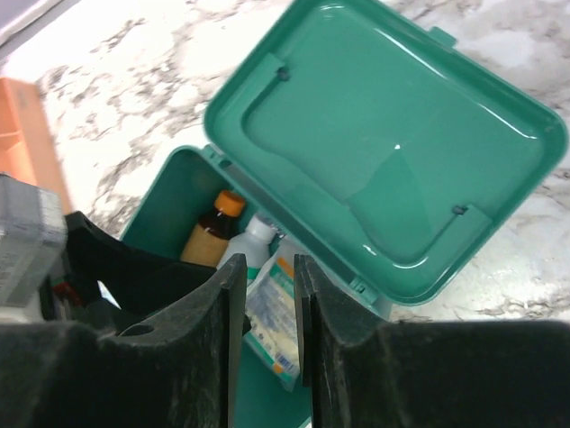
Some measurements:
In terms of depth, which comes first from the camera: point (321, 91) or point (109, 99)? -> point (321, 91)
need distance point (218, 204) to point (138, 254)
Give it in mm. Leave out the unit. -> 131
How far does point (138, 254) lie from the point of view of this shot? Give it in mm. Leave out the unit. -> 247
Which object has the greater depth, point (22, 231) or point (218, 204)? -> point (218, 204)
